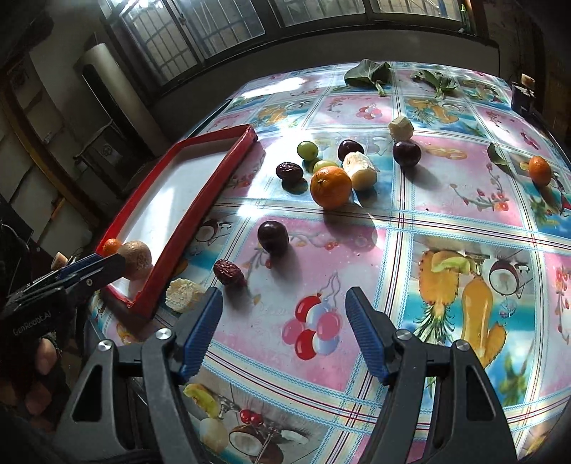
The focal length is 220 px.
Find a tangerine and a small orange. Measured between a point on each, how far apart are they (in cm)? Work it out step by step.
Tangerine: at (332, 186), depth: about 17.0 cm
Small orange: at (111, 245), depth: about 25.3 cm
Gap across the image: about 29.8 cm
Depth gap = 25.3 - 17.0 = 8.3 cm
Straight-line distance = sqrt(gap across the image^2 + depth gap^2) = sqrt(29.8^2 + 8.3^2) = 30.9 cm
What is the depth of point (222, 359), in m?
0.143
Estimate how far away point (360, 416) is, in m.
0.091
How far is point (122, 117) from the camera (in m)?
1.254
